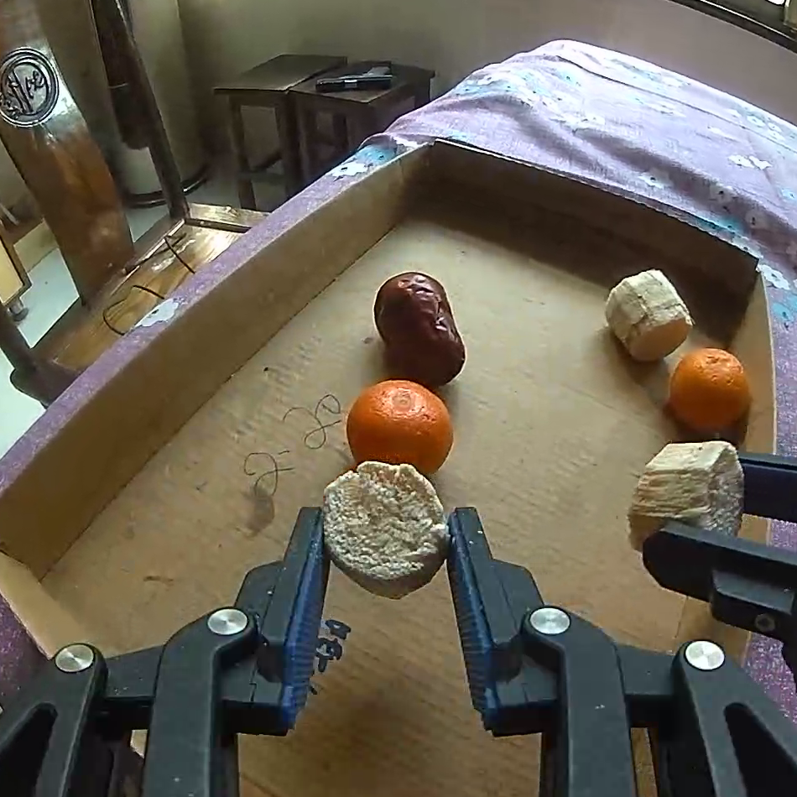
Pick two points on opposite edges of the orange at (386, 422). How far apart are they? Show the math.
Actual size ≈ 3.4 cm
Opposite edges: (346, 415), (452, 434)
Size in the image = √((452 − 346)² + (434 − 415)²) = 108 px
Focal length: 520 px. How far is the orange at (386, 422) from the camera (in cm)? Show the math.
Distance = focal length × actual size ÷ size in the image = 520 × 3.4 ÷ 108 = 16.4 cm
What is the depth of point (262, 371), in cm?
20.7
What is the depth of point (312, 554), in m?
0.101
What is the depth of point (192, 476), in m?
0.174
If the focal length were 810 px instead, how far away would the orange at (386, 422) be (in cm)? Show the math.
Distance = focal length × actual size ÷ size in the image = 810 × 3.4 ÷ 108 = 25.5 cm
